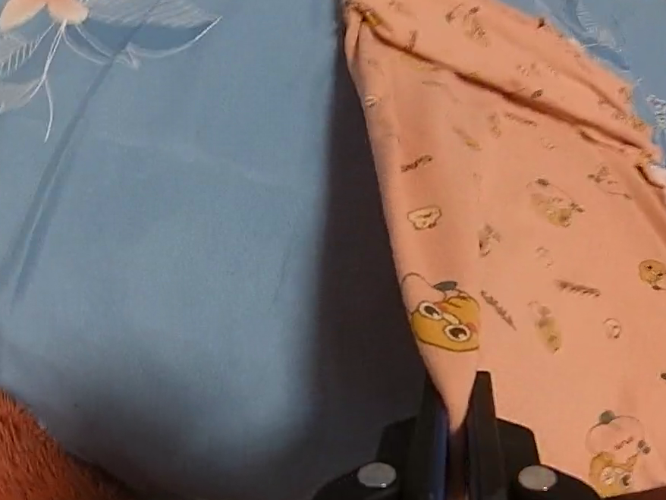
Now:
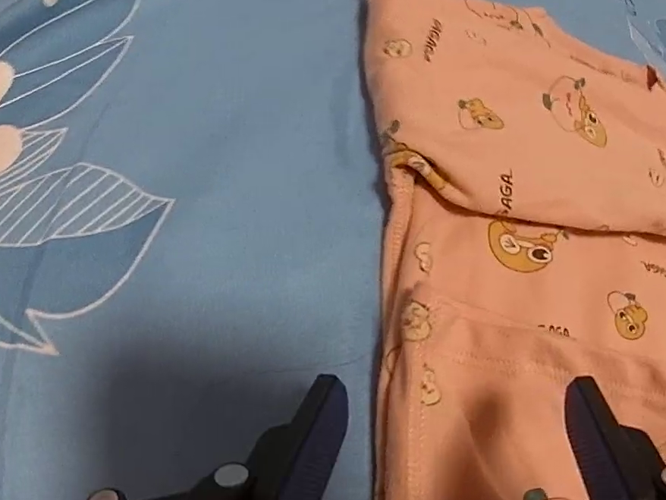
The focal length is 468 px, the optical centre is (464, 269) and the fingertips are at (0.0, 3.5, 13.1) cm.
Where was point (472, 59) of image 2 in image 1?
out of view
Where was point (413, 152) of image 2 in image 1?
[362, 4]
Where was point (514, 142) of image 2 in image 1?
[420, 24]
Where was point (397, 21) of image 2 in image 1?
out of view
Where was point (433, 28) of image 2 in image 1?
out of view
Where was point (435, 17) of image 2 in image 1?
out of view
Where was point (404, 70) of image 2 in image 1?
out of view
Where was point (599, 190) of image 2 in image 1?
[473, 58]
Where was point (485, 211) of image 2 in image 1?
[400, 45]
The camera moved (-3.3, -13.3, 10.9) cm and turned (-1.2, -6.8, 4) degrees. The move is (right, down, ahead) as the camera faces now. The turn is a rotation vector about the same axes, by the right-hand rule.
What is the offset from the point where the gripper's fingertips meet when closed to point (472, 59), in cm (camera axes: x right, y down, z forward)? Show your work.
Match in image 1: out of view, so can't triangulate
Estimated depth ≈ 22.8 cm
Right of the camera ≈ 0.5 cm
Down from the camera ≈ -11.0 cm
Offset = (right, down, depth) - fingertips = (0.5, -11.0, 22.8) - (0.0, 3.5, 13.1) = (0.5, -14.5, 9.7) cm
Is that point where the fingertips would close? no
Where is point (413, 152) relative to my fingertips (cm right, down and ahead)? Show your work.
Match in image 1: (362, 4)
Lens distortion: too large to triangulate
Estimated depth ≈ 18.0 cm
Right of the camera = (x - centre x) * depth / focal length = (413 - 464) * 18.0 / 468 = -2.0 cm
Down from the camera = (y - centre y) * depth / focal length = (152 - 269) * 18.0 / 468 = -4.5 cm
Offset = (right, down, depth) - fingertips = (-2.0, -4.5, 18.0) - (0.0, 3.5, 13.1) = (-2.0, -8.0, 4.9) cm
Is that point where the fingertips would close? no
